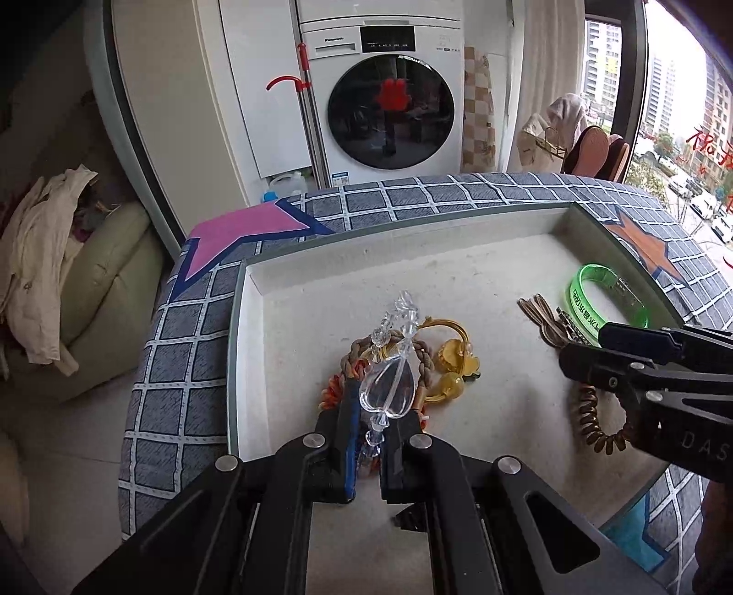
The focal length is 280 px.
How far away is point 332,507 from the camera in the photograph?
109 millimetres

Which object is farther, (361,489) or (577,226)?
(577,226)

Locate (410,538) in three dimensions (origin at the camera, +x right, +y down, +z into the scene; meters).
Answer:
(0.018, 0.101, 0.096)

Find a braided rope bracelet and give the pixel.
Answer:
(353,355)

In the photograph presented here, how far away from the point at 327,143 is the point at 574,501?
3.770ft

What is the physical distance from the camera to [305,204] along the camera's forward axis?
278 mm

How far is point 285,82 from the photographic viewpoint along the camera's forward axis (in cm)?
72.3

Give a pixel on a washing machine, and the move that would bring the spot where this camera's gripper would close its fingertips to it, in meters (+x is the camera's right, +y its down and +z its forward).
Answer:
(390, 92), offset (0.074, -0.840, 0.666)

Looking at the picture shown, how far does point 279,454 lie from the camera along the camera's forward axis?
71mm

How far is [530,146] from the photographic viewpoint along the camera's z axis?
712mm

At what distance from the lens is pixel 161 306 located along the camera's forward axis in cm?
20.6

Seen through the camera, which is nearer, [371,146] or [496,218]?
[496,218]

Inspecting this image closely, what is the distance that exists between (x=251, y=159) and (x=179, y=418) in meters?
1.064

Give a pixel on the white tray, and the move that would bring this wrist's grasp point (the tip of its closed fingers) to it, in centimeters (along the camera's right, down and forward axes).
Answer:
(412, 238), offset (3.1, -8.8, 6.5)

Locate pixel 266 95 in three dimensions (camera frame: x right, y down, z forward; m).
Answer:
(-0.371, -0.786, 0.747)

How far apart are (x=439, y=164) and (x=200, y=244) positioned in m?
1.110

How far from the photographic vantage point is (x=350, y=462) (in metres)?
0.072

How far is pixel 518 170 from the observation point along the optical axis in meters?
0.855

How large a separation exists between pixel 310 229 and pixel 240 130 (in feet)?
2.769

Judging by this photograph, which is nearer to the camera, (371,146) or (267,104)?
(267,104)

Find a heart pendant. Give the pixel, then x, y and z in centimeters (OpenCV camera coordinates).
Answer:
(388, 389), at (0.7, 2.9, 10.6)
